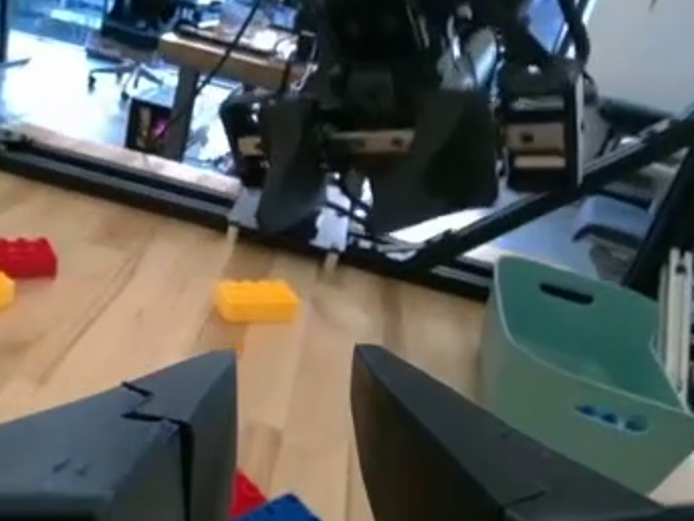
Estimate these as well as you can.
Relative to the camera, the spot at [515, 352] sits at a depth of 46 cm.
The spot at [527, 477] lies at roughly 7 cm from the camera.
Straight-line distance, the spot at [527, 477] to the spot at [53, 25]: 482 cm.
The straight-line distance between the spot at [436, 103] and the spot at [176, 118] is 178 cm.
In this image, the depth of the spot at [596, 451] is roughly 46 cm.
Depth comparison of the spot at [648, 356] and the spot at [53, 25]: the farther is the spot at [53, 25].
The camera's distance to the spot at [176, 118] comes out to 195 cm.
